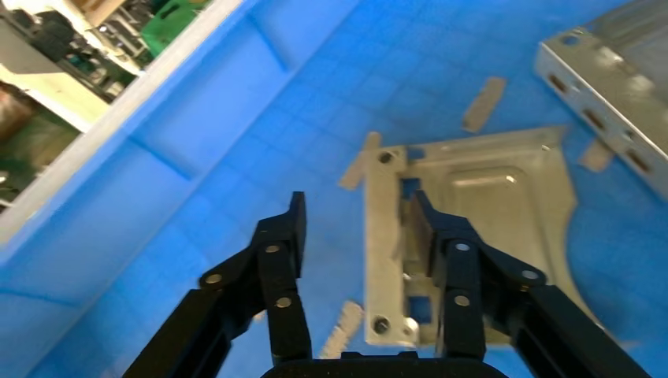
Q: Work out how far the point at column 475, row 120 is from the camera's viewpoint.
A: 23.3 cm
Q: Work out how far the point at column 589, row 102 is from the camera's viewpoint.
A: 19.8 cm
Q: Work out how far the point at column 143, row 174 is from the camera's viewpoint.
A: 24.7 cm
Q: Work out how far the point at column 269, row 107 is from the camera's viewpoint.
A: 29.8 cm
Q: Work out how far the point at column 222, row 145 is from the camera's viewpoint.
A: 28.4 cm
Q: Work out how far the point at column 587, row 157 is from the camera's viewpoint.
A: 20.1 cm
